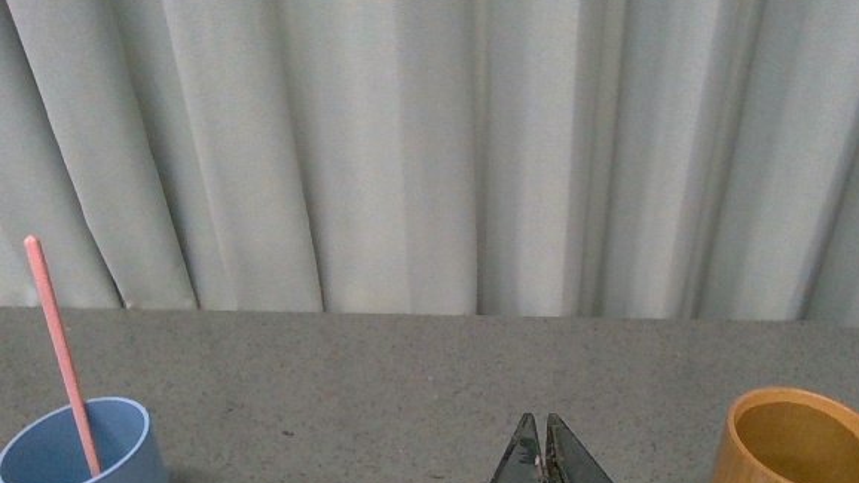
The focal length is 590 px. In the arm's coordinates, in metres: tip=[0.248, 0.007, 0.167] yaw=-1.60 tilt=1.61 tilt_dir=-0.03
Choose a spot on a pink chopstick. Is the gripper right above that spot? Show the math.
Pink chopstick: pixel (34, 250)
Where the gripper would land: below the image
Gap right in the image ≈ -0.233 m
Gap up in the image ≈ 0.191 m
Image right, in the arm's axes = (cos(yaw), sin(yaw)) = (cos(-1.60), sin(-1.60)) = (-0.029, -1.000)
Image up, in the arm's axes = (-sin(yaw), cos(yaw)) = (1.000, -0.029)
Move = gap right * image right + gap up * image up = -0.233 * (-0.029, -1.000) + 0.191 * (1.000, -0.029) = (0.198, 0.227) m
Target = tip + move = (0.248, 0.007) + (0.198, 0.227) = (0.446, 0.234) m
Distance to move = sqrt(0.198^2 + 0.227^2) = 0.301 m
Lined up (within 0.02 m)? 0.301 >= 0.02, so no
